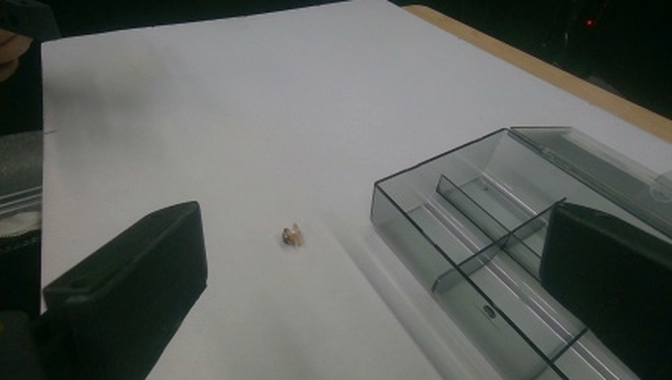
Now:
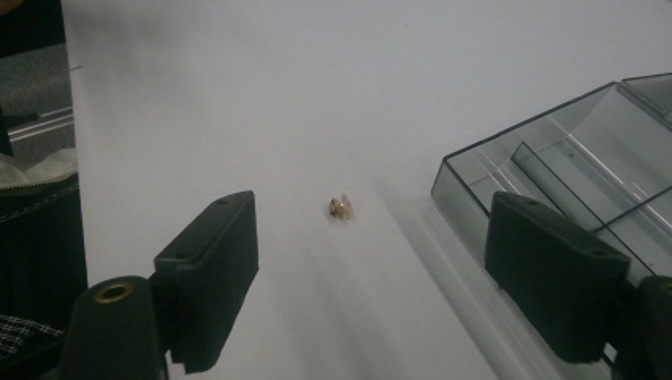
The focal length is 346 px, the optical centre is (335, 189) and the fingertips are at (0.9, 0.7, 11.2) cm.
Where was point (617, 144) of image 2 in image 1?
[524, 182]
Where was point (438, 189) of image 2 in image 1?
[376, 214]
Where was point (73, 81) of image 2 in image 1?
[46, 143]
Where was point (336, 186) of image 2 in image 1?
[288, 219]
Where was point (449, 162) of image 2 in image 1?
[380, 186]
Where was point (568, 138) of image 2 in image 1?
[482, 175]
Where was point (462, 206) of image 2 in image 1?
[401, 231]
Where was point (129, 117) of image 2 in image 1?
[97, 170]
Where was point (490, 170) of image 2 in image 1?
[421, 200]
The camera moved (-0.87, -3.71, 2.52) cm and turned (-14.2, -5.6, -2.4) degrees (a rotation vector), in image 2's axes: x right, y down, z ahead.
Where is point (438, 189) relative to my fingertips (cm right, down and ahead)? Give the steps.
Same point in image 1: (376, 214)
Lens distortion: small
Without the rotation = (376, 214) rotated by (14.2, 5.6, 2.4) degrees = (412, 130)
Disparity in y = 130 - 189 = -59 px
Pixels from centre = 130 - 189 = -59 px
Depth = (focal length · move down - pixels from centre · move ahead) / disparity = (346 · (-3.71) - (-59) · 2.52) / (-59) = (-1283.66 - (-148.68)) / (-59) = -1134.98 / (-59) = 19.2 cm
Right of the camera = (x - centre x) · depth / focal length = (438 - 335) · 19.2 / 346 = 5.7 cm
Down from the camera = (y - centre y) · depth / focal length = (189 - 189) · 19.2 / 346 = 0.0 cm
Offset = (right, down, depth) - fingertips = (5.7, 0.0, 19.2) - (0.9, 0.7, 11.2) = (4.8, -0.7, 8.0) cm
Between the fingers? no
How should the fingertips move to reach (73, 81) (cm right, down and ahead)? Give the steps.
Same point in image 1: (46, 143)
Lens distortion: small
Without the rotation = (46, 143) rotated by (14.2, 5.6, 2.4) degrees = (86, 46)
Disparity in y = 46 - 81 = -35 px
Pixels from centre = 46 - 189 = -143 px
Depth = (focal length · move down - pixels from centre · move ahead) / disparity = (346 · (-3.71) - (-143) · 2.52) / (-35) = (-1283.66 - (-360.36)) / (-35) = -923.3 / (-35) = 26.4 cm
Right of the camera ≈ -20.2 cm
Down from the camera ≈ -8.3 cm
Offset = (right, down, depth) - fingertips = (-20.2, -8.3, 26.4) - (0.9, 0.7, 11.2) = (-21.1, -9.0, 15.2) cm
Between the fingers? no
